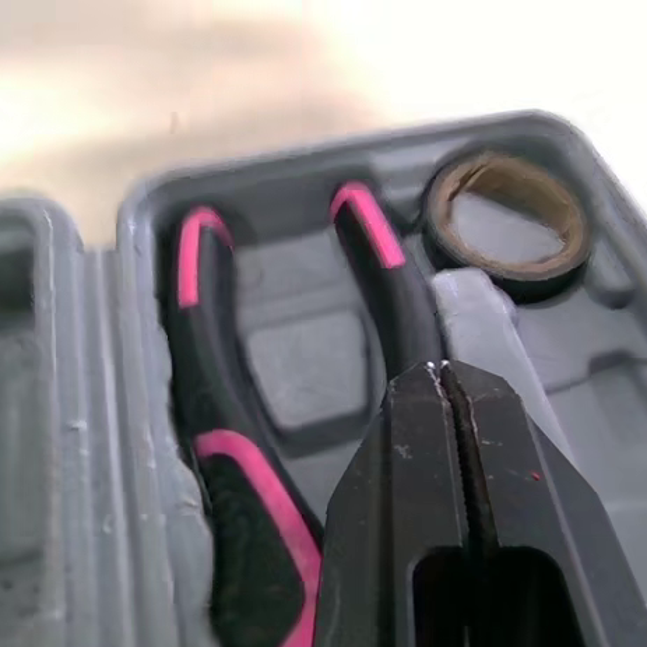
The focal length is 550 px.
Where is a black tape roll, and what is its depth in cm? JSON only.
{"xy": [507, 180], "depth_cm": 14.7}
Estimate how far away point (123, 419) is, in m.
0.104
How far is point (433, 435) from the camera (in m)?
0.069
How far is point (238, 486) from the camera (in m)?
0.094
